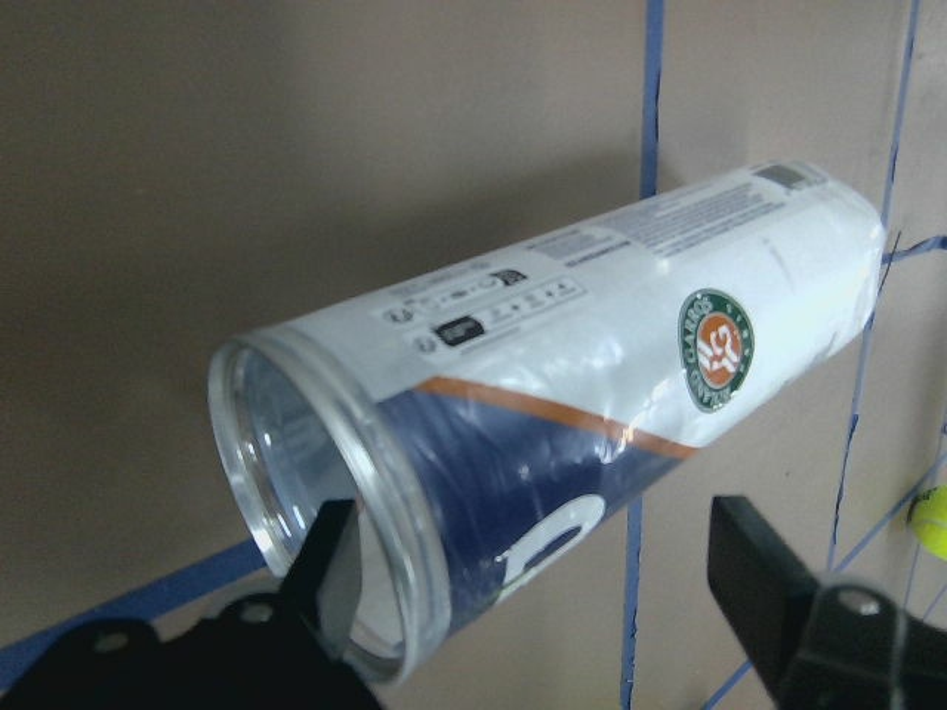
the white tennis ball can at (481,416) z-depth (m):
0.126
